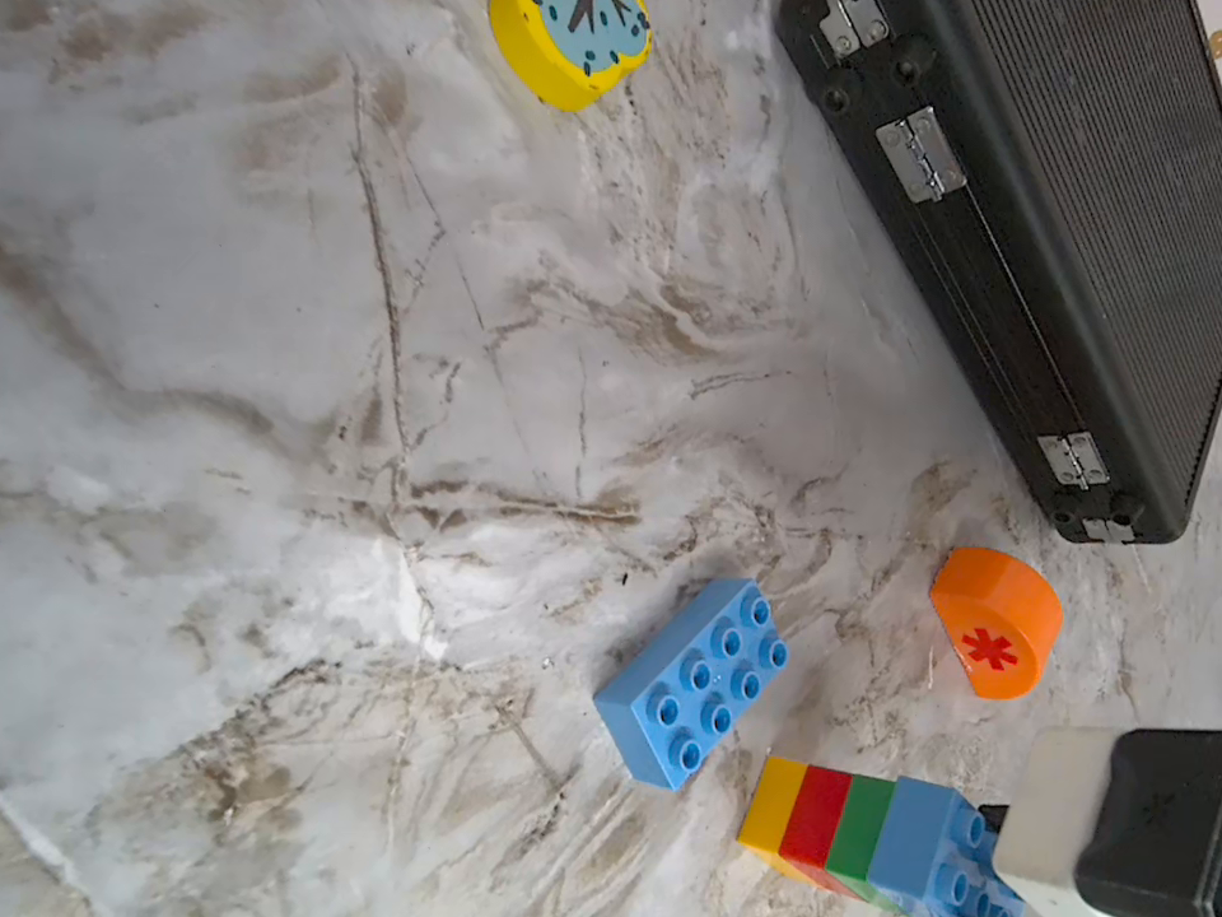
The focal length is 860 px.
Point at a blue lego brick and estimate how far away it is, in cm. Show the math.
Position in the image: (677, 699)
Edge pixels: (623, 756), (770, 611)
Size in pixels = sqrt((770 - 623)^2 + (756 - 611)^2) = 206 px
True size ≈ 6.5 cm
Distance = focal length * true size / size in pixels = 860 * 6.5 / 206 = 27.1 cm
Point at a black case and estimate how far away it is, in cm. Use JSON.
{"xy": [990, 36], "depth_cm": 30.1}
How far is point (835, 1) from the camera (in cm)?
29.7
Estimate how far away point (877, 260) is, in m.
0.365
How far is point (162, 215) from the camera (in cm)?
19.2
